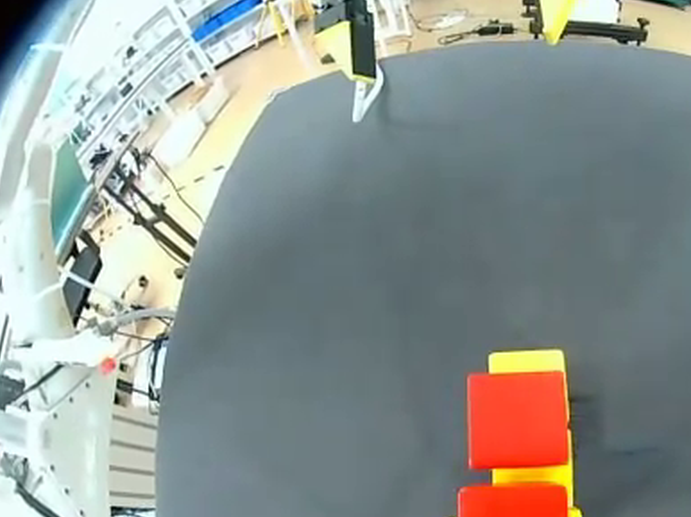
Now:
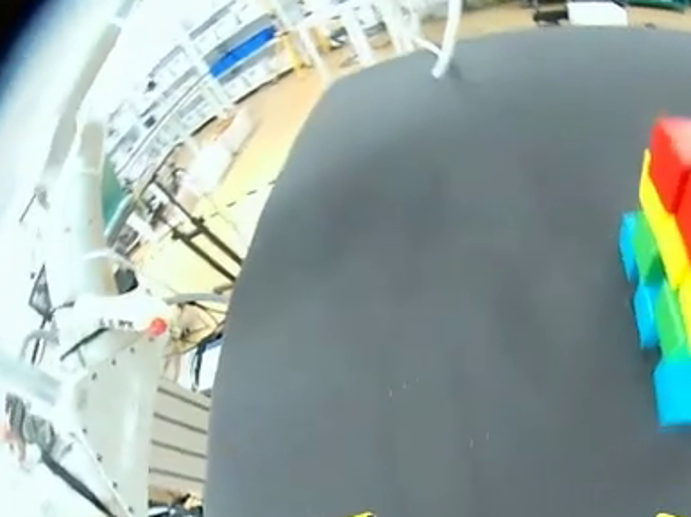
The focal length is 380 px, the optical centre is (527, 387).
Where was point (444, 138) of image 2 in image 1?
[354, 208]
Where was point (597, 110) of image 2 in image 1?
[521, 176]
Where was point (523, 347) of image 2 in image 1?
[396, 487]
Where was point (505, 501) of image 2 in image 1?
out of view
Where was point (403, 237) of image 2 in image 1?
[301, 342]
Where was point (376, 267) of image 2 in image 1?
[278, 374]
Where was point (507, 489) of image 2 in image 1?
out of view
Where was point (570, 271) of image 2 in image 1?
[446, 409]
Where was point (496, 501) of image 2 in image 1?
out of view
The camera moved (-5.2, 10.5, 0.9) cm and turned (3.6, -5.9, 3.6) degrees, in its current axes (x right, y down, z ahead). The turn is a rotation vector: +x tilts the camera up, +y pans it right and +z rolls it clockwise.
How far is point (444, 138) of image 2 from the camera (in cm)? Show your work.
Same point in image 1: (354, 208)
Lens distortion: too large to triangulate
Depth ~ 29.2 cm
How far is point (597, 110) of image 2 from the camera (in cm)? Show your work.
Same point in image 1: (521, 176)
Lens distortion: too large to triangulate
Depth ~ 28.5 cm
